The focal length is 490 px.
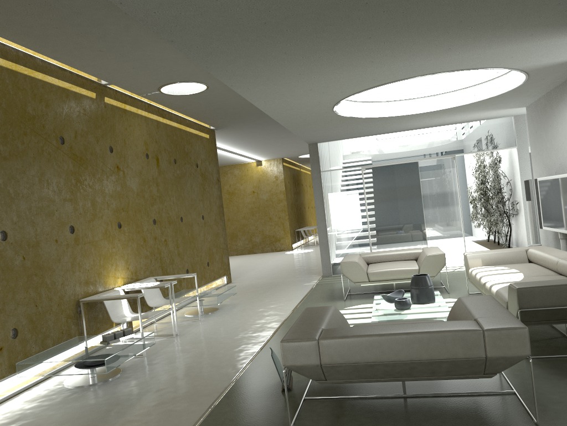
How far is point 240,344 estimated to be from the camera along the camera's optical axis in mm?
5357

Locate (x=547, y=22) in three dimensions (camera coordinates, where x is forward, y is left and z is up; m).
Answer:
(4.07, -2.19, 1.58)

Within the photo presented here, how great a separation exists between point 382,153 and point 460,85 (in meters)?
2.55

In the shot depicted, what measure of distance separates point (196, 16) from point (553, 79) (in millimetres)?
5142

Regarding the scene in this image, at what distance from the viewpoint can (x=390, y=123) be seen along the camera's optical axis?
27.8 feet

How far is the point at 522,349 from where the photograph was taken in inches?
111

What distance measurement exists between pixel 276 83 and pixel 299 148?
10310mm

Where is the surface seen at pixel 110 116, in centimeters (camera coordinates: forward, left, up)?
(653, 230, 128)

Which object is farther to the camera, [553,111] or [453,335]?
[553,111]

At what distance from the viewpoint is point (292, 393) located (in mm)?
3751

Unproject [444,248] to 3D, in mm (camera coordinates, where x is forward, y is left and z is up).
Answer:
(9441, -3103, -676)

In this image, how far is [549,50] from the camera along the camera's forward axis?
4.95m

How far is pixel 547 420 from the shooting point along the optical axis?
9.43 feet

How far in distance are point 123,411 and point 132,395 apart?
0.33 m

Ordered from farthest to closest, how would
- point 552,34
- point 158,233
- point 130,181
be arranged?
point 158,233 > point 130,181 > point 552,34

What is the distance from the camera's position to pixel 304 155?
18079mm

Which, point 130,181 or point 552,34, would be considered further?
point 130,181

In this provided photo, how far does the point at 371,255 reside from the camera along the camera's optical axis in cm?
778

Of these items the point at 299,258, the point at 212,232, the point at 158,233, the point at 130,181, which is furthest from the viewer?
the point at 299,258

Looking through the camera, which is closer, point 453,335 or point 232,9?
point 453,335

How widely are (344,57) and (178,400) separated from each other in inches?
127

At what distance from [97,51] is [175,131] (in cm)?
335

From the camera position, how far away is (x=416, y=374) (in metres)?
3.08
